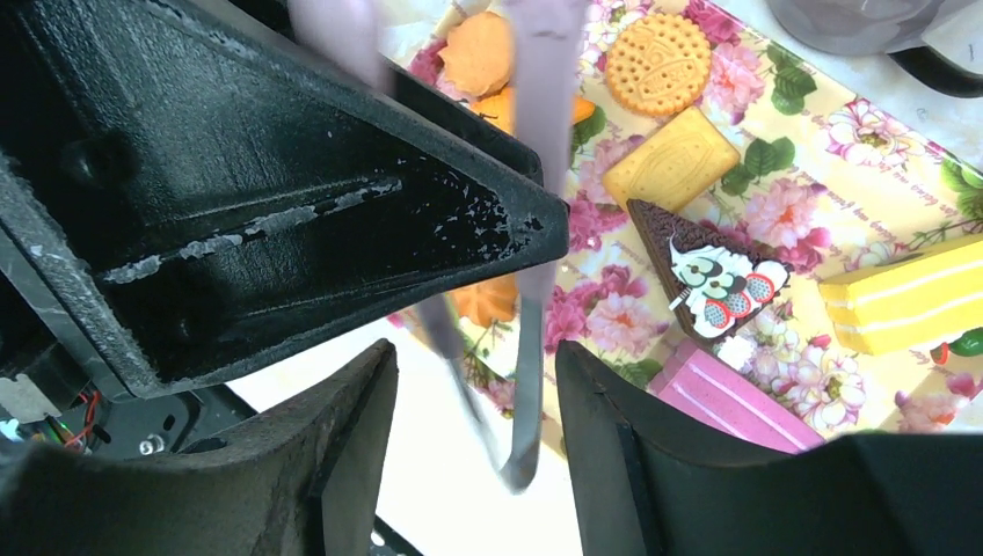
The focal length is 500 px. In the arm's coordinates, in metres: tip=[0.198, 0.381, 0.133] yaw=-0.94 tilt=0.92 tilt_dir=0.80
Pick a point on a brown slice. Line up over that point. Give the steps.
Brown slice: pixel (660, 226)
Going straight down, the gripper lands at: (530, 326)
Offset right in the picture ≈ 0.060 m
Offset up in the picture ≈ 0.045 m
Picture right, in the arm's axes = (cos(yaw), sin(yaw)) = (cos(-0.94), sin(-0.94)) = (0.590, -0.808)
Picture up, in the arm's axes = (-sin(yaw), cos(yaw)) = (0.808, 0.590)
Move = offset right × picture right + offset up × picture up = 0.060 × (0.590, -0.808) + 0.045 × (0.808, 0.590) = (0.072, -0.022) m
Target = tip + move = (0.198, 0.381) + (0.072, -0.022) = (0.270, 0.359) m
Distance to move = √(0.072² + (-0.022)²) = 0.075 m
Lined up before the move (within 0.02 m)? 0.075 ≥ 0.02, so no
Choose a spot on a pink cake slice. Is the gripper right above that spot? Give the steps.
Pink cake slice: pixel (698, 385)
Going straight down, the gripper lands at: (530, 326)
Offset right in the picture ≈ 0.078 m
Offset up in the picture ≈ -0.022 m
Picture right, in the arm's axes = (cos(yaw), sin(yaw)) = (cos(-0.94), sin(-0.94)) = (0.590, -0.808)
Picture up, in the arm's axes = (-sin(yaw), cos(yaw)) = (0.808, 0.590)
Move = offset right × picture right + offset up × picture up = 0.078 × (0.590, -0.808) + (-0.022) × (0.808, 0.590) = (0.028, -0.076) m
Target = tip + move = (0.198, 0.381) + (0.028, -0.076) = (0.226, 0.305) m
Distance to move = √(0.028² + (-0.076)²) = 0.081 m
Lined up (within 0.02 m)? 0.081 ≥ 0.02, so no
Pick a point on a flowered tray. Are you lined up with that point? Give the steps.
Flowered tray: pixel (844, 191)
Going straight down, the gripper lands at: (530, 326)
Offset right in the picture ≈ 0.147 m
Offset up in the picture ≈ 0.065 m
Picture right, in the arm's axes = (cos(yaw), sin(yaw)) = (cos(-0.94), sin(-0.94)) = (0.590, -0.808)
Picture up, in the arm's axes = (-sin(yaw), cos(yaw)) = (0.808, 0.590)
Move = offset right × picture right + offset up × picture up = 0.147 × (0.590, -0.808) + 0.065 × (0.808, 0.590) = (0.139, -0.080) m
Target = tip + move = (0.198, 0.381) + (0.139, -0.080) = (0.337, 0.301) m
Distance to move = √(0.139² + (-0.080)²) = 0.160 m
Lined up (within 0.02 m)? 0.160 ≥ 0.02, so no
